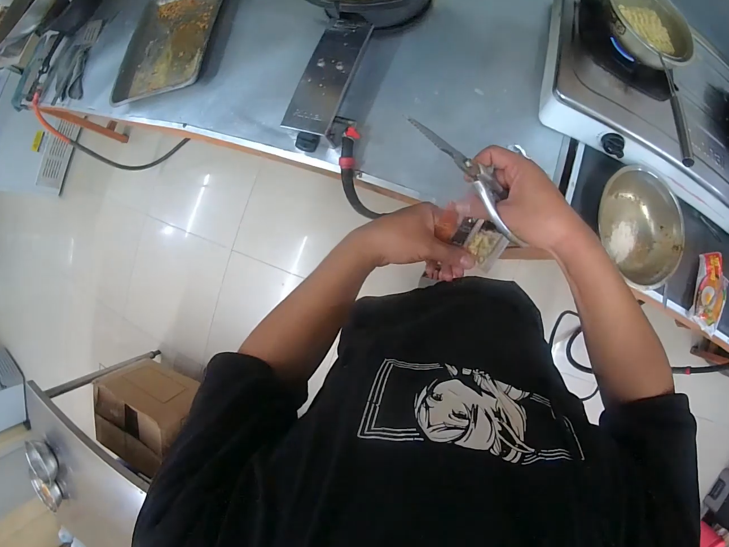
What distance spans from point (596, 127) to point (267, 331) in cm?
59.8

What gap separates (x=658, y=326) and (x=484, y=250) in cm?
69.5

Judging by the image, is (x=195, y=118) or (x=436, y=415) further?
(x=195, y=118)

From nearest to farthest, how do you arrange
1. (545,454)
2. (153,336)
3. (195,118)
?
(545,454)
(195,118)
(153,336)

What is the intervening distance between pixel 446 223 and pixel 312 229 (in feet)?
3.572

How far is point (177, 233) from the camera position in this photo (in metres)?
1.527

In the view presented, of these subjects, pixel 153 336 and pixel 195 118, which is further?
pixel 153 336

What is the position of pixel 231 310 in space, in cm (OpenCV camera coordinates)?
(-61.0, 16.8, 151.4)

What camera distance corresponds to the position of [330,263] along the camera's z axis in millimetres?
388

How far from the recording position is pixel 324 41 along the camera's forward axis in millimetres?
520

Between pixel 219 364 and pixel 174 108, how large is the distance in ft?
1.961

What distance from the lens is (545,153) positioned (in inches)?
20.80

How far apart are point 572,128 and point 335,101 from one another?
40.7cm

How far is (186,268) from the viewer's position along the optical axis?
1.530 meters

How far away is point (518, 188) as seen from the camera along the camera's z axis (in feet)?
1.038

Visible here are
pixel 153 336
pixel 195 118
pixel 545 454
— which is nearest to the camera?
pixel 545 454

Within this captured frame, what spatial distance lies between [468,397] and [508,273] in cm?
116.7

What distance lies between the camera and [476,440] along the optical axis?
201 mm

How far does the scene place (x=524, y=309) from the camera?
1.682 ft

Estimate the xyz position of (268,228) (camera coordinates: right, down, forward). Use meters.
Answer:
(-0.415, -0.192, 1.456)

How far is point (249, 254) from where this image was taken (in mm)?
1484

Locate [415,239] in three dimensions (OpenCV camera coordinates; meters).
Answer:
(0.058, -0.039, 0.390)
